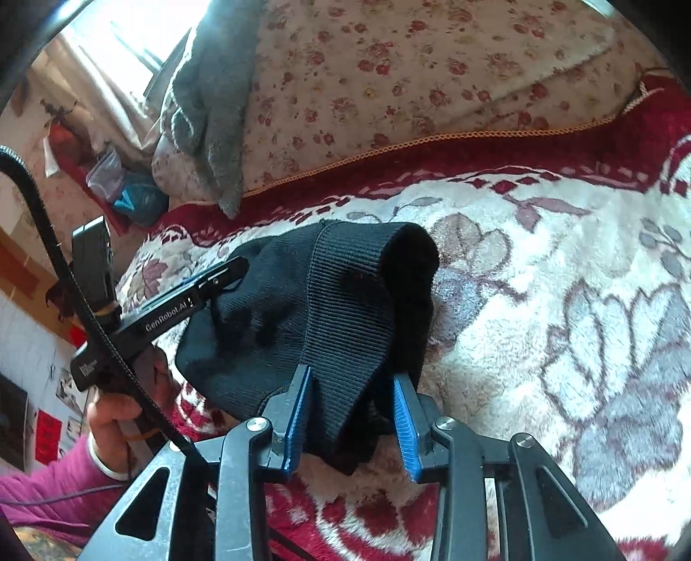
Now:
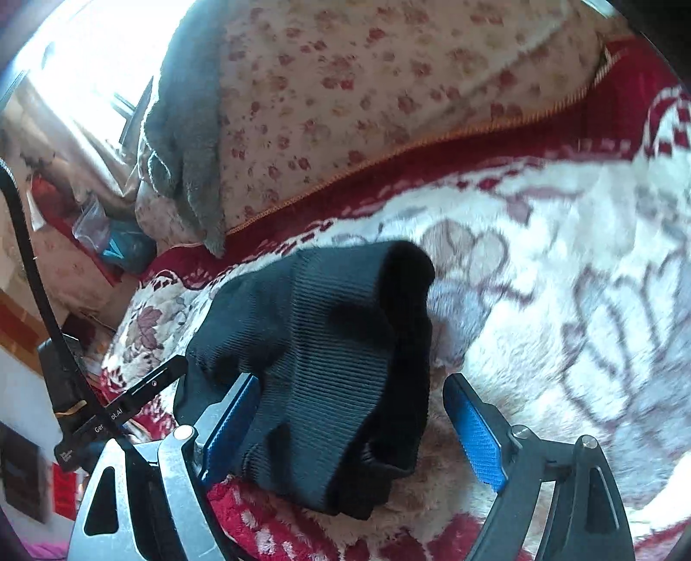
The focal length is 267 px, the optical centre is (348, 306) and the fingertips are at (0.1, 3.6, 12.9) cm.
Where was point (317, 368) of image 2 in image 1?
[327, 328]
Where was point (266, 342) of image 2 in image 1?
[282, 299]
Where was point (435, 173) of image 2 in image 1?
[454, 168]
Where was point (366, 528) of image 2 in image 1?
[346, 486]
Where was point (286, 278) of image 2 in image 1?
[307, 245]
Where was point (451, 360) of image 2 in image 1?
[444, 340]
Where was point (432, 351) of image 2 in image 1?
[430, 329]
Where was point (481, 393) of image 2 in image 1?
[466, 374]
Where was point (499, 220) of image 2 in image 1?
[508, 222]
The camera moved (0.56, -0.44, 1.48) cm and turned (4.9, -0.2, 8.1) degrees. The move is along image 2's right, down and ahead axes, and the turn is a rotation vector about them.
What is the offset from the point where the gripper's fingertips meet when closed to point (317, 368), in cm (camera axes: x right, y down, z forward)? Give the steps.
In image 1: (327, 328)
Lens distortion: too large to triangulate
Depth by eye ≈ 10.4 cm
Right of the camera = (x - centre x) × depth / focal length = (317 - 348) × 10.4 / 267 = -1.2 cm
Down from the camera = (y - centre y) × depth / focal length = (368 - 306) × 10.4 / 267 = 2.4 cm
Offset = (right, down, depth) - fingertips = (-1.2, 2.4, 10.4) - (0.1, 3.6, 12.9) = (-1.3, -1.2, -2.5) cm
Would closing now pinch that exact spot? maybe
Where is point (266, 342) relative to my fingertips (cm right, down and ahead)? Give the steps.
In image 1: (282, 299)
Lens distortion: too large to triangulate
Depth by eye ≈ 12.9 cm
Right of the camera ≈ -4.1 cm
Down from the camera ≈ 1.8 cm
Offset = (right, down, depth) - fingertips = (-4.1, 1.8, 12.9) - (0.1, 3.6, 12.9) = (-4.2, -1.8, 0.0) cm
Would closing now pinch that exact spot? maybe
